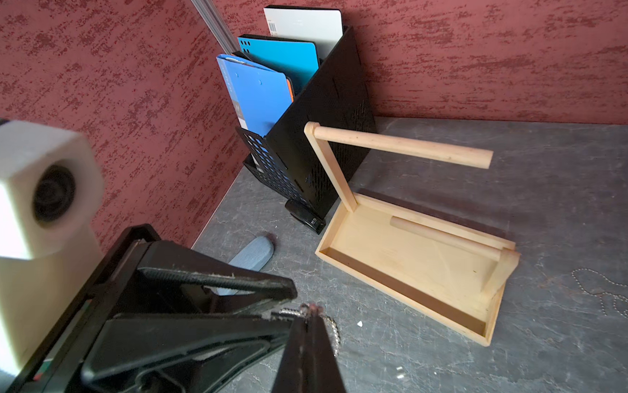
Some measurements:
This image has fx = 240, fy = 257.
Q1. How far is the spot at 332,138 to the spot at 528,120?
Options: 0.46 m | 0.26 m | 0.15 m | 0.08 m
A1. 0.46 m

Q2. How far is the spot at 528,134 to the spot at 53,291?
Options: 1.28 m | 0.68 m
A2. 0.68 m

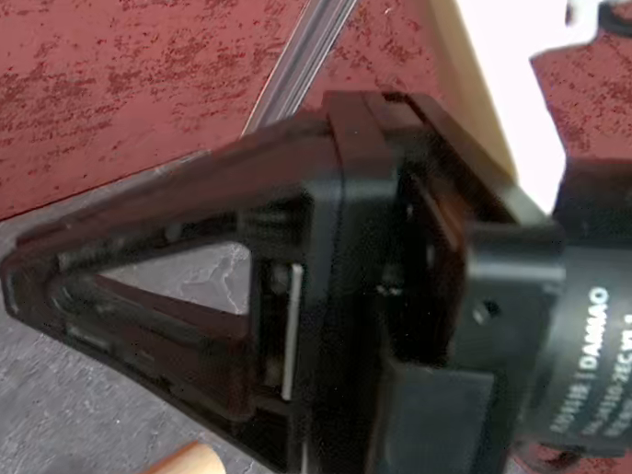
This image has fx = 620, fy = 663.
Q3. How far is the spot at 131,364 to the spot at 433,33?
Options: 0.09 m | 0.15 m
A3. 0.09 m

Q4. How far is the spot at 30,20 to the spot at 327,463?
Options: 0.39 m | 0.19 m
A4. 0.39 m

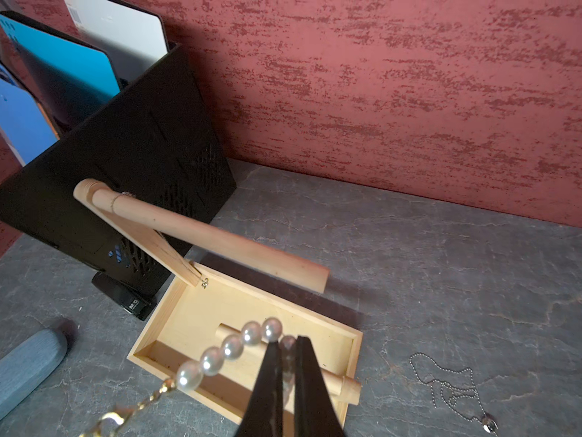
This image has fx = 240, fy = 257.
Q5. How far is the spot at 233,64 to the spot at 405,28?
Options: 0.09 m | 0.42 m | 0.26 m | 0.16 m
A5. 0.26 m

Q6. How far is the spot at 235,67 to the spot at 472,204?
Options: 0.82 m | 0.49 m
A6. 0.49 m

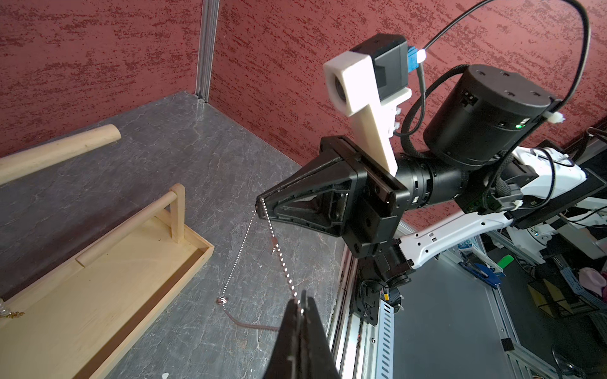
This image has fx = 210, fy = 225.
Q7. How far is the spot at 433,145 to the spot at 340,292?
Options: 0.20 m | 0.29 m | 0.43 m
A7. 0.43 m

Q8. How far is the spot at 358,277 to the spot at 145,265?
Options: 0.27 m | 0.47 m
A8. 0.47 m

